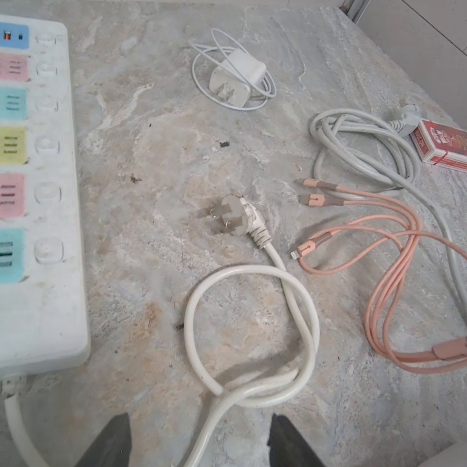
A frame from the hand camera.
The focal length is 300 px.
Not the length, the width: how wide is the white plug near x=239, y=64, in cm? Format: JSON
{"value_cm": 4.3}
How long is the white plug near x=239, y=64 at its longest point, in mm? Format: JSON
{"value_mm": 63}
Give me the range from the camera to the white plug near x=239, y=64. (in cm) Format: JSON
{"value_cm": 34.7}
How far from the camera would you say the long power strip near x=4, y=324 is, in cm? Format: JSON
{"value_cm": 16.1}
